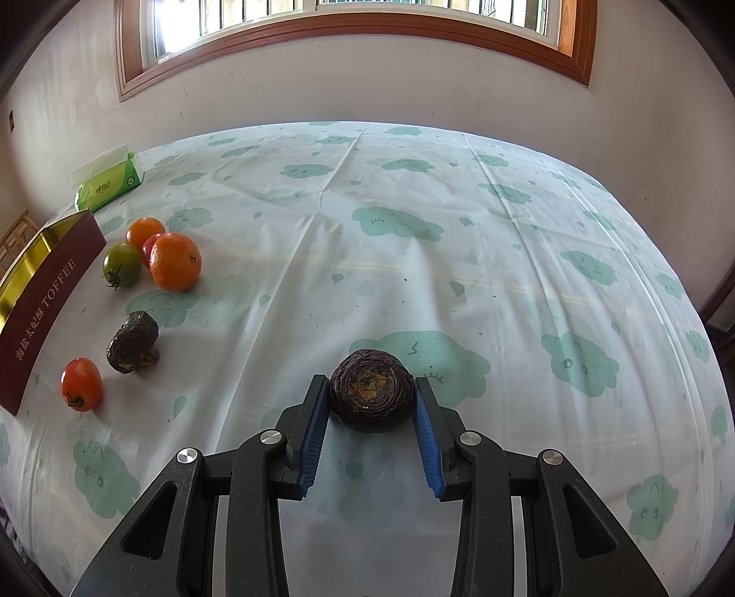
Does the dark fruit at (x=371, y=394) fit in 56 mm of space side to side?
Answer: yes
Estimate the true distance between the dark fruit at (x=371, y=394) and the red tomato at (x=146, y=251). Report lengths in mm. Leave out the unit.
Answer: 195
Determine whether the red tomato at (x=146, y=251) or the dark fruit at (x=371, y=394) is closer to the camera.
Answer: dark fruit
